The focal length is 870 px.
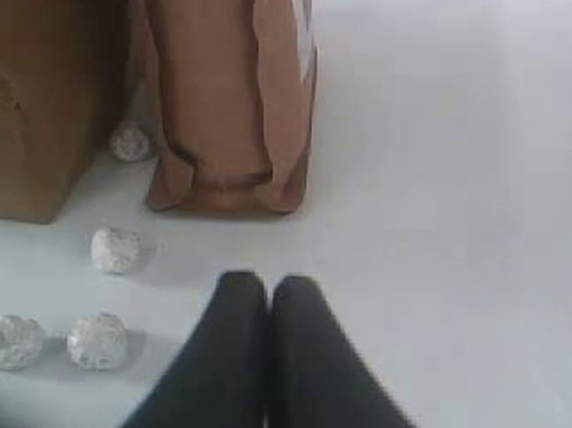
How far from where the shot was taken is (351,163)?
1.308ft

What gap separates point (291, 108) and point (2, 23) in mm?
112

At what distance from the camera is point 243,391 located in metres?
0.09

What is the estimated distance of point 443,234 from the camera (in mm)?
363

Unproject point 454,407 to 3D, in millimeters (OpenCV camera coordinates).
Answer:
(56, 64, 305)

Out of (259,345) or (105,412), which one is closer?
(259,345)

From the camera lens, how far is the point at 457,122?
0.41 meters

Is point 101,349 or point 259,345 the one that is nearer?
point 259,345

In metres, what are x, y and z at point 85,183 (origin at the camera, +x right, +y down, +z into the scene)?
(-0.092, -0.014, 0.400)

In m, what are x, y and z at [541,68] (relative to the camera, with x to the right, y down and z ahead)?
(0.130, -0.075, 0.443)

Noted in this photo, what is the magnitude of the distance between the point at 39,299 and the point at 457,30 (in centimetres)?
26.4

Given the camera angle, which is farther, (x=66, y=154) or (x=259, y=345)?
(x=66, y=154)

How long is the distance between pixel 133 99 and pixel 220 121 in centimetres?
12.0

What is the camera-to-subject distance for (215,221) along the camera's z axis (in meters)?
0.38

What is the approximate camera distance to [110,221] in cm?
38.1

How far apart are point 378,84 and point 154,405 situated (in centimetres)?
37.3

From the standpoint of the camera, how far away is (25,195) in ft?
1.21

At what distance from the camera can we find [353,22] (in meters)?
0.49

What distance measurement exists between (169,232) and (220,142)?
0.06 meters

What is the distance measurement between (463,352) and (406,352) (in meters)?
0.02

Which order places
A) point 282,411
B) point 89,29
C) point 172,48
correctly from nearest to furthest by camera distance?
point 282,411, point 172,48, point 89,29

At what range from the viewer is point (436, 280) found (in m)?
0.35

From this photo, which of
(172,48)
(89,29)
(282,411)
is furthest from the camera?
(89,29)
